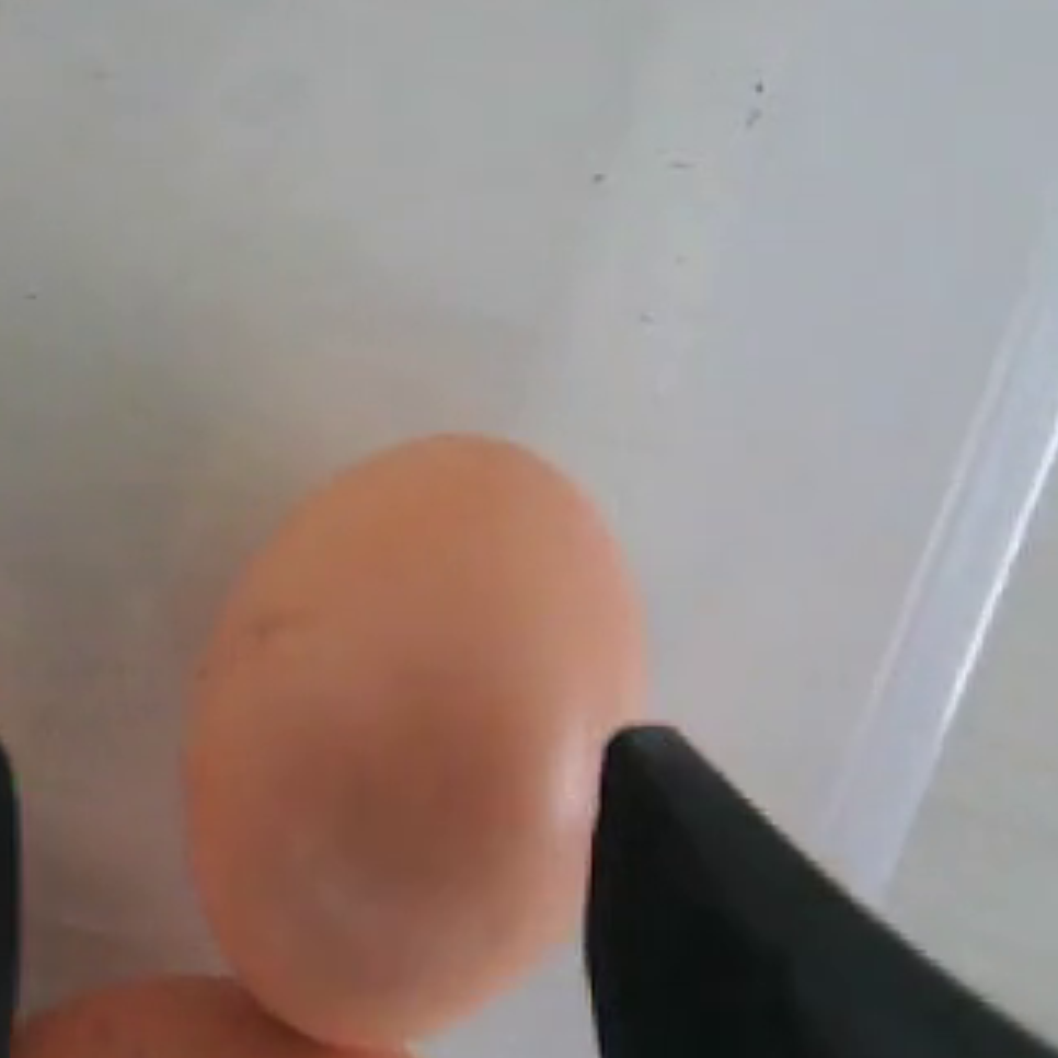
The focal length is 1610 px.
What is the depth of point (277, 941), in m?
0.14
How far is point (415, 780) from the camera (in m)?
0.14
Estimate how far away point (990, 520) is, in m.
0.18
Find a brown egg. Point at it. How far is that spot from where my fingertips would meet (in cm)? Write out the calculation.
Where the fingertips would meet: at (312, 846), depth ≈ 12.0 cm
Brown egg: at (425, 665), depth ≈ 13.8 cm
Forward = object depth − fingertip depth = 13.8 − 12.0 = 1.8 cm
Right of the fingertips ≈ 0.9 cm
Down from the fingertips ≈ -1.1 cm
Distance = √(forward² + right² + down²) = √(1.8² + 0.9² + (-1.1)²) = 2.3 cm
